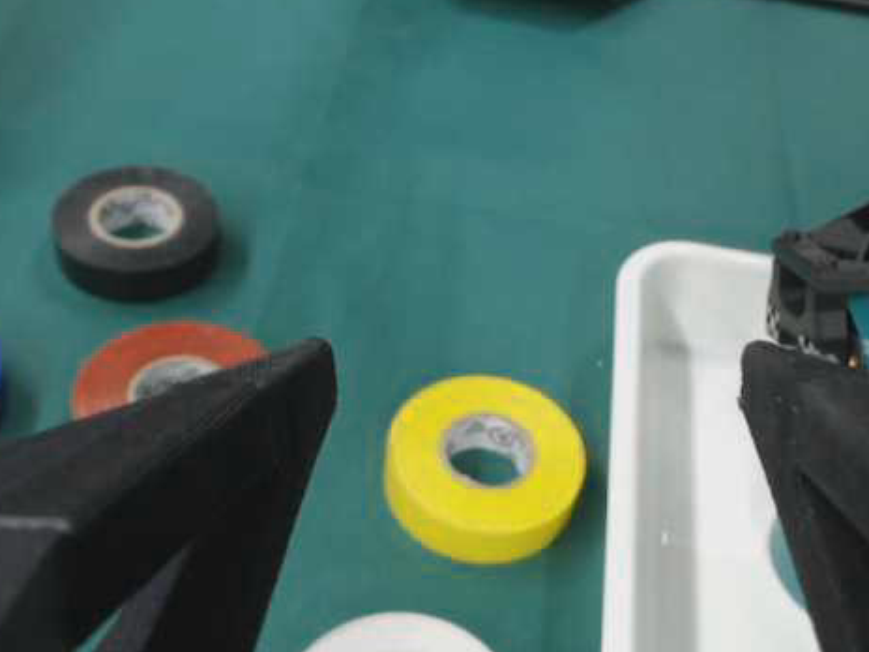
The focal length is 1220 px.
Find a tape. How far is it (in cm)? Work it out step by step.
Position in the image: (469, 519)
Opposite edges: (384, 470), (585, 470)
Apparent size = 585 - 384 = 201 px
Physical size ≈ 7.2 cm
Distance = focal length · physical size / apparent size = 1220 · 7.2 / 201 = 43.7 cm
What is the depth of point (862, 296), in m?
0.355
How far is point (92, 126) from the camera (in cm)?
55.1
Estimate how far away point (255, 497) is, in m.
0.132
